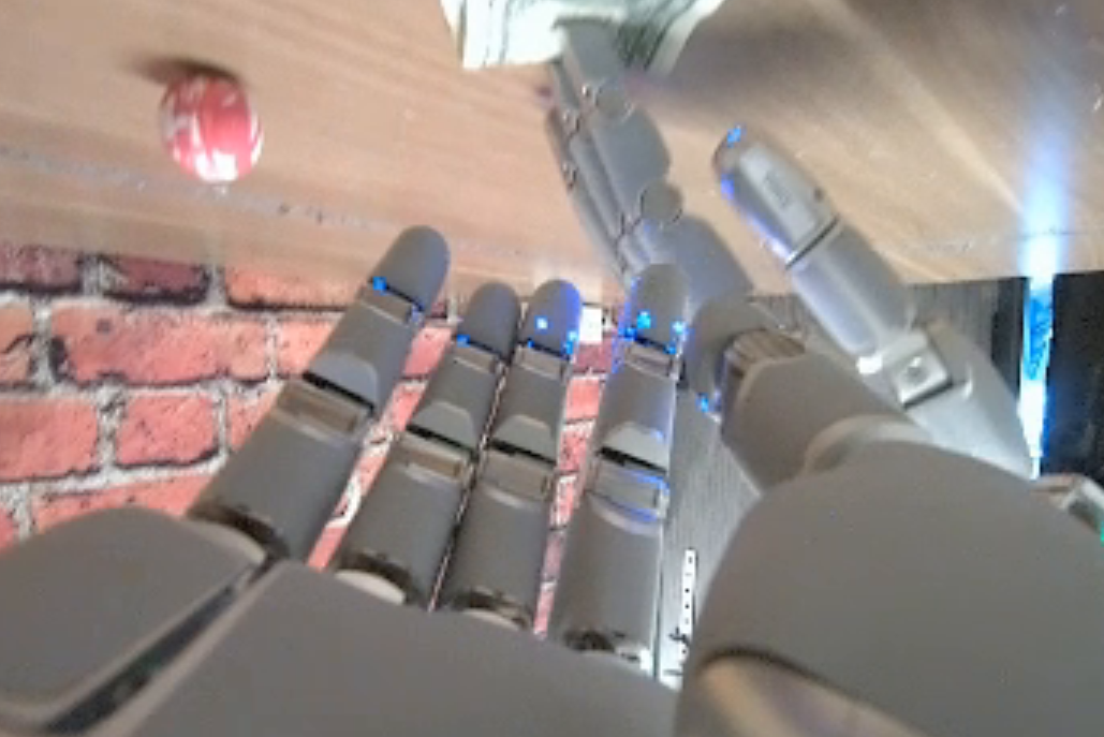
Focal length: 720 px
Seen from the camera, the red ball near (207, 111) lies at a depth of 241 millimetres.
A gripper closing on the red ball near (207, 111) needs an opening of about 29 millimetres.
